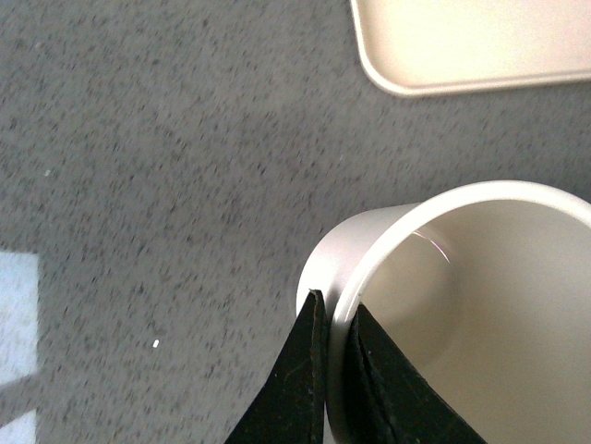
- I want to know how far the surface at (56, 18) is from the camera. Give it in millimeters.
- 243 millimeters
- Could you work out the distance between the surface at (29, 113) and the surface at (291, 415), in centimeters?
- 25.9 centimeters
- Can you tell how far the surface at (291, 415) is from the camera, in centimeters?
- 6.0 centimeters
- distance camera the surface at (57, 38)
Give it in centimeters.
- 24.0 centimeters
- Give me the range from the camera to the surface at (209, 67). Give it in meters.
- 0.241 meters
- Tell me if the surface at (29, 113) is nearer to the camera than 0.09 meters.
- no
